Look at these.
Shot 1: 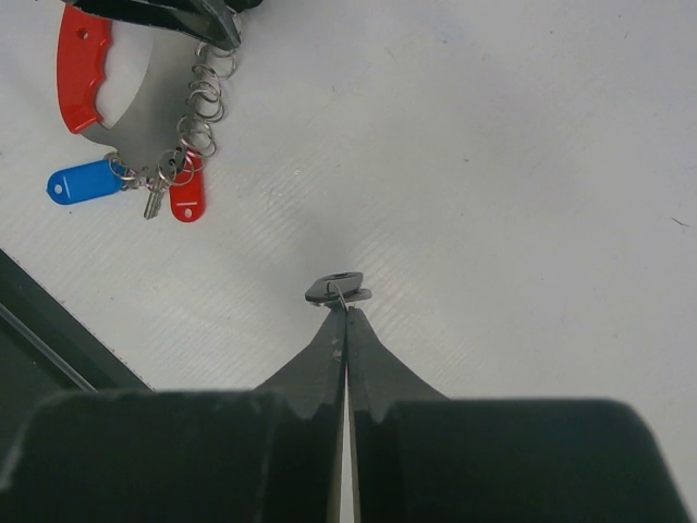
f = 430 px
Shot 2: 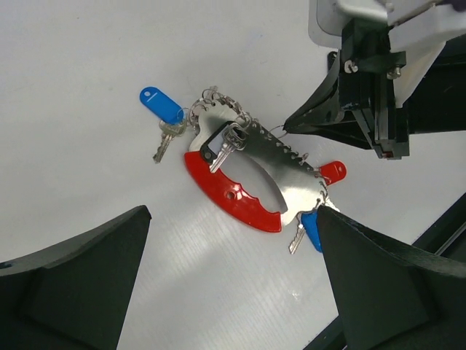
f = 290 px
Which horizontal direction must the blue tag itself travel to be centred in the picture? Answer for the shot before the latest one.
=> right
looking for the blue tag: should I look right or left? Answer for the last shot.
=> left
